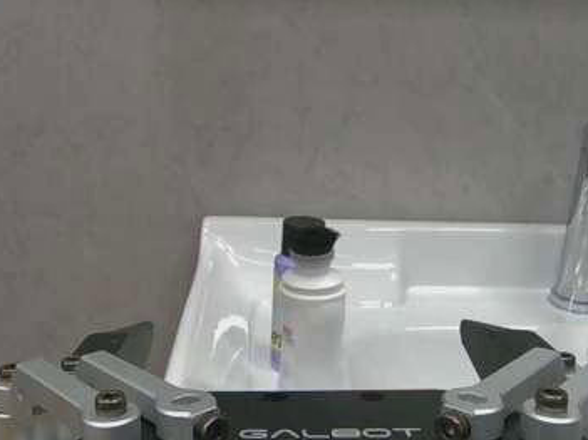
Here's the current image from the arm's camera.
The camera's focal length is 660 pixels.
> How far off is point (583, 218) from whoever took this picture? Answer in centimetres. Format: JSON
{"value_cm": 66.3}
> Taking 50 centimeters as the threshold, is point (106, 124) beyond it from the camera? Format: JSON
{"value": true}
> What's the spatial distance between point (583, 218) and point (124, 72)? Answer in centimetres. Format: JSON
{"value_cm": 49.1}
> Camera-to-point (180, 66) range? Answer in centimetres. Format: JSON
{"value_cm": 68.3}
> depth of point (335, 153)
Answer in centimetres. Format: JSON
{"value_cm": 71.6}
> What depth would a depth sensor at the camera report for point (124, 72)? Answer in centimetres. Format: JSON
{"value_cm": 68.2}
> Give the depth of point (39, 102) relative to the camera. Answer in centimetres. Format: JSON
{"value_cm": 68.5}
